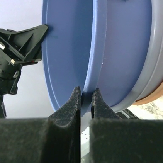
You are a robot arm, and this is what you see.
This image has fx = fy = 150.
right of the claw: the grey bucket at (160,47)? True or false?
True
Quick check: fingertips to the grey bucket at (160,47), along the approach axis, how far (centimetres)?
The grey bucket at (160,47): 3.7 centimetres.
